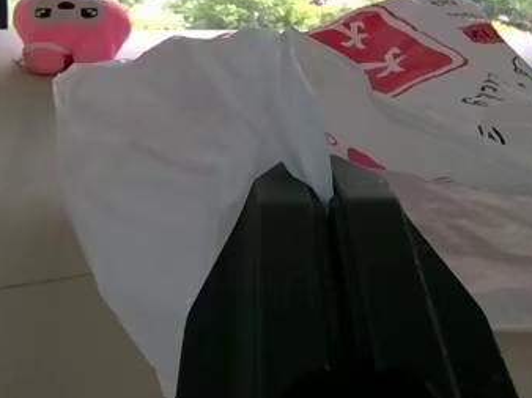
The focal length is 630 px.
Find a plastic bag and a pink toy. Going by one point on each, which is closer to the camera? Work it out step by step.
Plastic bag: at (208, 99), depth: about 12.7 cm
Pink toy: at (65, 25), depth: about 48.1 cm
Depths: 12.7 < 48.1
Answer: plastic bag
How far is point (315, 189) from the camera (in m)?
0.09
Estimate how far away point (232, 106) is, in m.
0.12
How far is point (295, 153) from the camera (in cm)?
9.4
